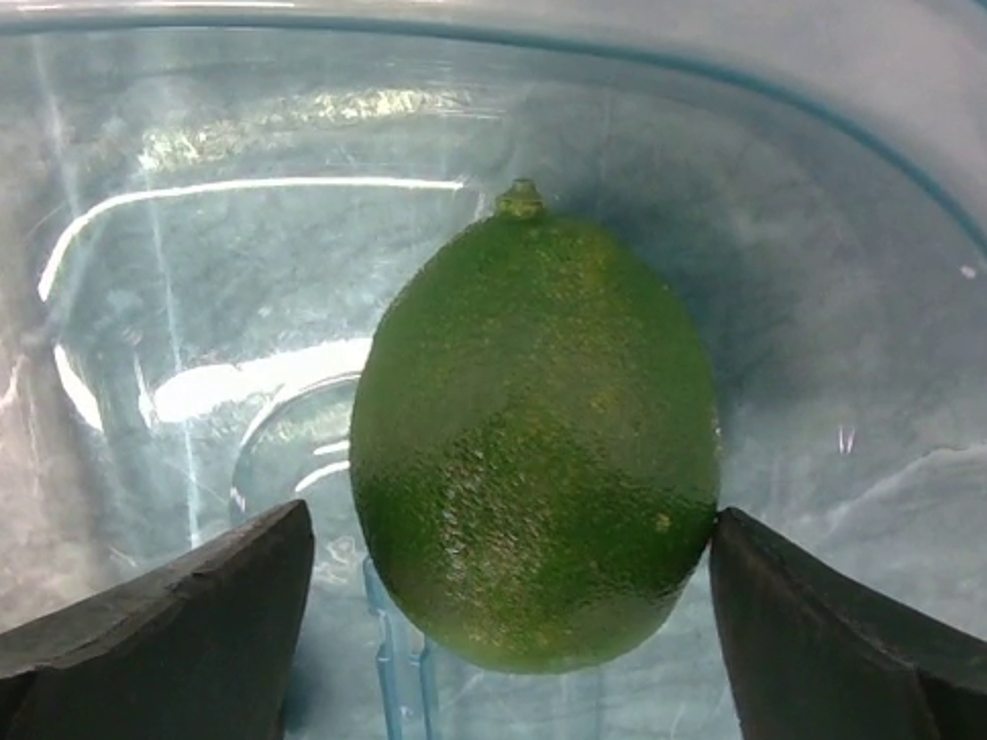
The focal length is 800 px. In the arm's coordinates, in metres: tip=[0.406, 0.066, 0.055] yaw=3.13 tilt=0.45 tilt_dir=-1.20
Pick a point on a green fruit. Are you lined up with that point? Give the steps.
Green fruit: pixel (533, 418)
Where the gripper would land: (504, 523)
Offset right in the picture ≈ 0.008 m
Offset up in the picture ≈ 0.030 m
Picture right, in the arm's axes = (cos(yaw), sin(yaw)) = (cos(3.13), sin(3.13)) = (-1.000, 0.012)
Picture up, in the arm's axes = (-sin(yaw), cos(yaw)) = (-0.012, -1.000)
Move = offset right · picture right + offset up · picture up = 0.008 · (-1.000, 0.012) + 0.030 · (-0.012, -1.000) = (-0.008, -0.030) m
Target = tip + move = (0.406, 0.066) + (-0.008, -0.030) = (0.398, 0.036) m
Distance to move = √((-0.008)² + (-0.030)²) = 0.031 m
Lined up (within 0.02 m)? 0.031 ≥ 0.02, so no
